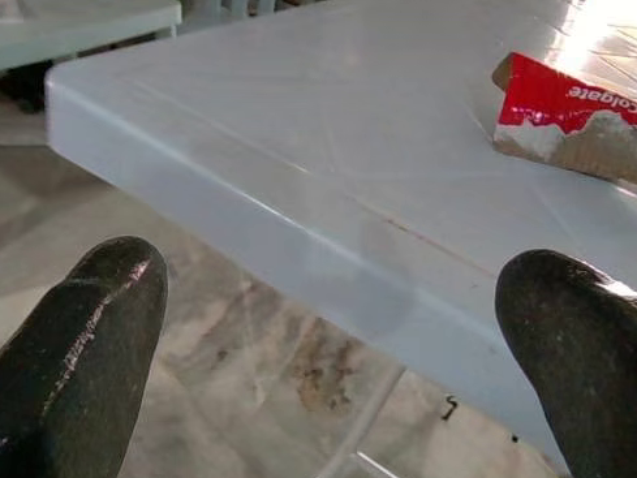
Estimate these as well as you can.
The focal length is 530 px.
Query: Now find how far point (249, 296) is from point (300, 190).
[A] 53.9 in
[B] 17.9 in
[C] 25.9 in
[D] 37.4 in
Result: [D] 37.4 in
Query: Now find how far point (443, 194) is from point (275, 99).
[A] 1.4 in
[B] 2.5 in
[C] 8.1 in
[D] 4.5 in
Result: [D] 4.5 in
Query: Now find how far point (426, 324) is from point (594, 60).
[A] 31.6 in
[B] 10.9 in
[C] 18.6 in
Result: [C] 18.6 in
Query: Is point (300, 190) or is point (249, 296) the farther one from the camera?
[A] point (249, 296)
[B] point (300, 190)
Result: [A] point (249, 296)
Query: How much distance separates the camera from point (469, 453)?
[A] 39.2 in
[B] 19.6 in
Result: [A] 39.2 in
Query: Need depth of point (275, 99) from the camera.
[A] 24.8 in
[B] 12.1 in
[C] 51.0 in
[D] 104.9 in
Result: [B] 12.1 in
